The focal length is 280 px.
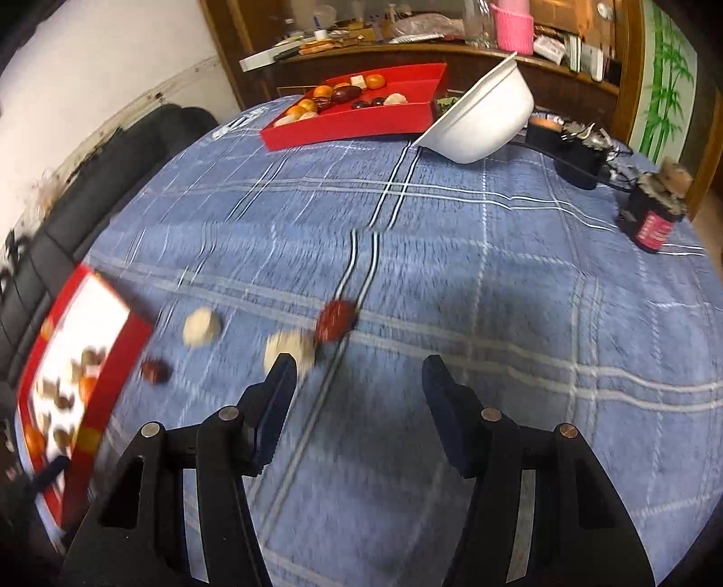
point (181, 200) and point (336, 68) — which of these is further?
point (336, 68)

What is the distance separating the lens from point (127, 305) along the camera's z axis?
8.61 inches

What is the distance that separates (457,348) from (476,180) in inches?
6.59

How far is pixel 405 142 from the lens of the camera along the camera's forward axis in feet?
0.935

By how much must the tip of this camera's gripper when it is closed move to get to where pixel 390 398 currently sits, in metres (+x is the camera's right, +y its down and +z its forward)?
(0.016, 0.017, 0.008)

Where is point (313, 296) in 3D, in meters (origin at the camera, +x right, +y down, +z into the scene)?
(-0.029, 0.001, 0.182)

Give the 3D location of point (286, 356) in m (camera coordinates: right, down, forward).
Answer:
(-0.030, 0.026, 0.112)

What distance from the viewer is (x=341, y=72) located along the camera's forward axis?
0.594m

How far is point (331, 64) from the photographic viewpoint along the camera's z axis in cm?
58.6

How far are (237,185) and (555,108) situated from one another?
60.7cm

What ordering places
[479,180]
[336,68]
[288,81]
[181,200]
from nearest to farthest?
1. [479,180]
2. [181,200]
3. [336,68]
4. [288,81]

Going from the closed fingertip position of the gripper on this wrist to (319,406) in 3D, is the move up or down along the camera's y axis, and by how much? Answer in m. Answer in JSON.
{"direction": "down", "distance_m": 0.024}

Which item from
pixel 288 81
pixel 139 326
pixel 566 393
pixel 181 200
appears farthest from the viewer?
pixel 288 81

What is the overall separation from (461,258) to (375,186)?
4.45 inches

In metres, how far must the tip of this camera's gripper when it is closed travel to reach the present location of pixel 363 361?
0.022

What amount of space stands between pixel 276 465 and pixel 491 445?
11.3cm

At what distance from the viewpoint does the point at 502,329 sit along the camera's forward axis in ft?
0.475

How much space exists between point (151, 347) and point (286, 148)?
291mm

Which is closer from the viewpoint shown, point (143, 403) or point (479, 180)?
point (143, 403)

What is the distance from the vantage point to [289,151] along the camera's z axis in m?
0.317

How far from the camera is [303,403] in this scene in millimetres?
143

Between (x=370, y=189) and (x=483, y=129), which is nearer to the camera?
(x=483, y=129)

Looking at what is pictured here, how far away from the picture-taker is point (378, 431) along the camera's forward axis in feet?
0.421

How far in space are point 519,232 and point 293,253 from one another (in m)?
0.172

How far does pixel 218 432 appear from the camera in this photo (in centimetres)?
6.5

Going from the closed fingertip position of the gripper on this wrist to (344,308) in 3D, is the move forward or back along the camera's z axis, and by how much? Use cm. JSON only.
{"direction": "forward", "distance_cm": 3.2}

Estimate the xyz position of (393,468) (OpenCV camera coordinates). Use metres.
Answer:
(0.017, 0.085, 0.116)
